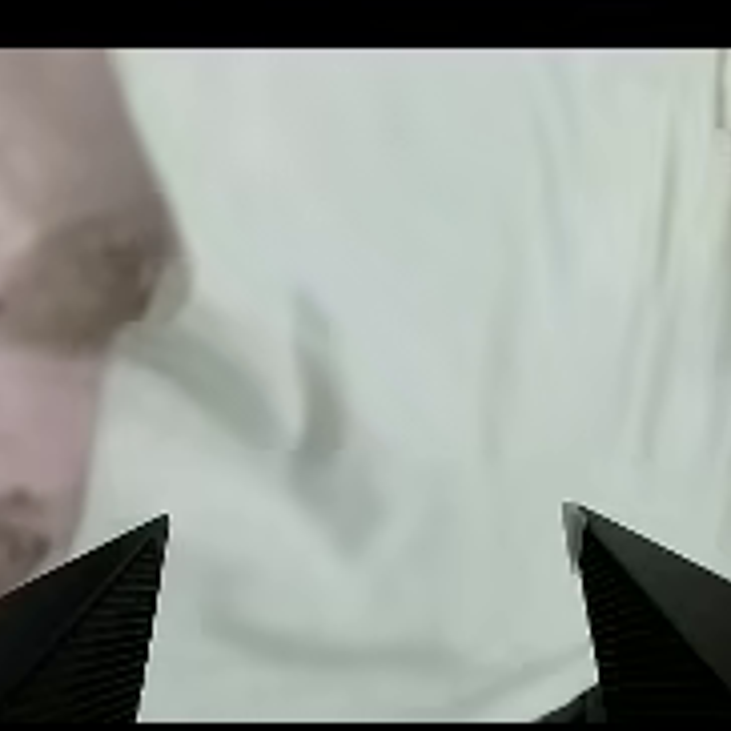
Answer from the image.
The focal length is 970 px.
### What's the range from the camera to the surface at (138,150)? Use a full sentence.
Seen from the camera, the surface at (138,150) lies at a depth of 9.1 inches.

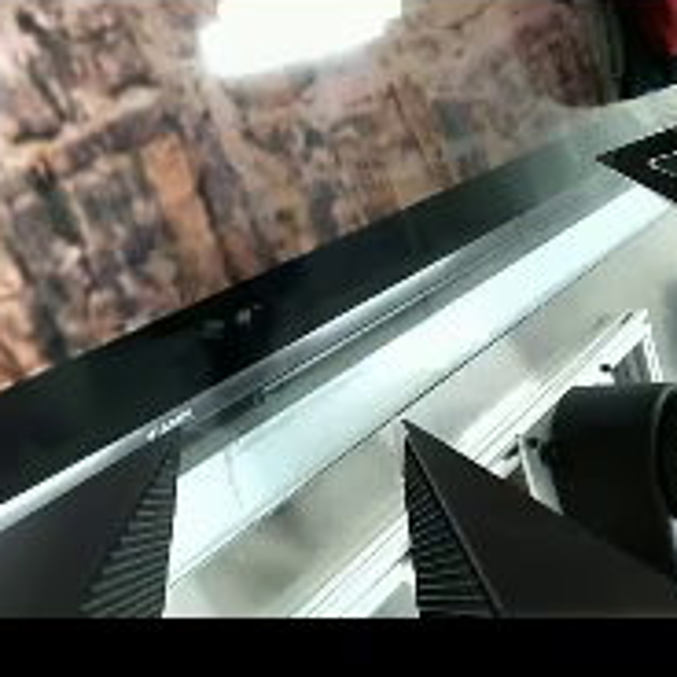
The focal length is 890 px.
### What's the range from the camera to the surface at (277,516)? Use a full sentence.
Seen from the camera, the surface at (277,516) lies at a depth of 17.5 inches.

